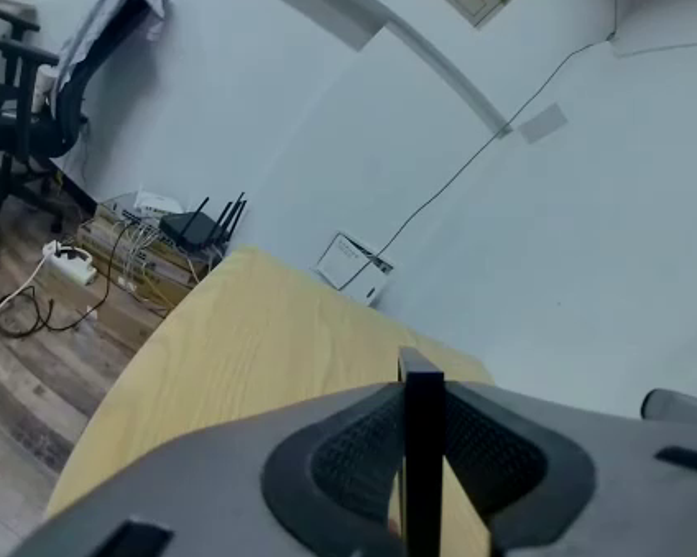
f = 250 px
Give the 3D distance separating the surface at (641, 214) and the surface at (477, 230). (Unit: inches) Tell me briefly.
The distance of the surface at (641, 214) from the surface at (477, 230) is about 22.0 inches.
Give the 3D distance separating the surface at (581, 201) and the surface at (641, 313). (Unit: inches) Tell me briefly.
The distance of the surface at (581, 201) from the surface at (641, 313) is about 14.6 inches.
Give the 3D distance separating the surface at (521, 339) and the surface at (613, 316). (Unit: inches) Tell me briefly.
The distance of the surface at (521, 339) from the surface at (613, 316) is about 8.7 inches.
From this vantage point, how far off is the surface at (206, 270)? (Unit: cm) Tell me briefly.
The camera is separated from the surface at (206, 270) by 94.0 centimeters.
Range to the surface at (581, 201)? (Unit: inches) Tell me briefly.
Measured from the camera, the surface at (581, 201) is 18.3 inches away.
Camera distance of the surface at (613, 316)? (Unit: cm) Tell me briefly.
Along the camera's viewing axis, the surface at (613, 316) is 31.0 centimeters out.
